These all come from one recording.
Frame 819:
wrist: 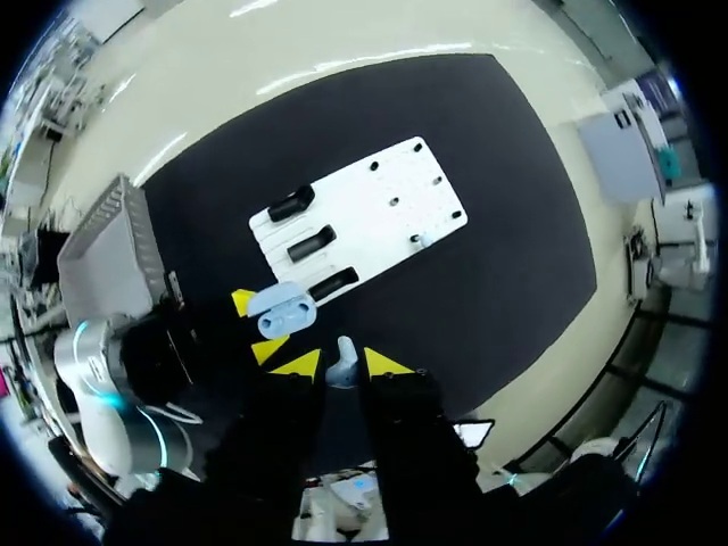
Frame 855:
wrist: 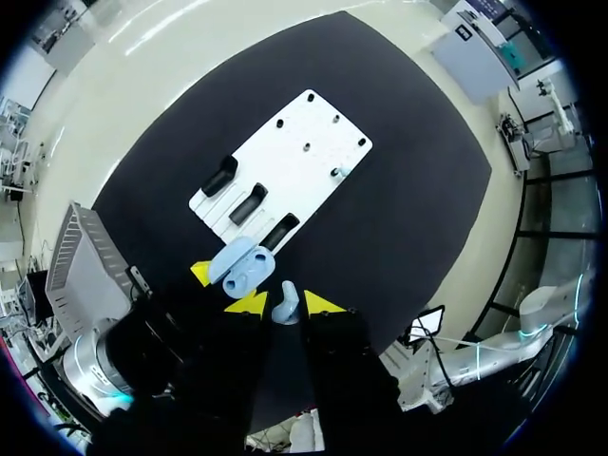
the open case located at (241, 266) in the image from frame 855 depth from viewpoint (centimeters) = 15.1
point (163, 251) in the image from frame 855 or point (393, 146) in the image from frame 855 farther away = point (393, 146) in the image from frame 855
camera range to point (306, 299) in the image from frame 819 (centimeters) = 18.0
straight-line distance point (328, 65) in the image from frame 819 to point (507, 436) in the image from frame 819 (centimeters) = 156.3
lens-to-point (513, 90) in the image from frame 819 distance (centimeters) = 35.4
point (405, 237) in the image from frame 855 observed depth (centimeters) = 32.9
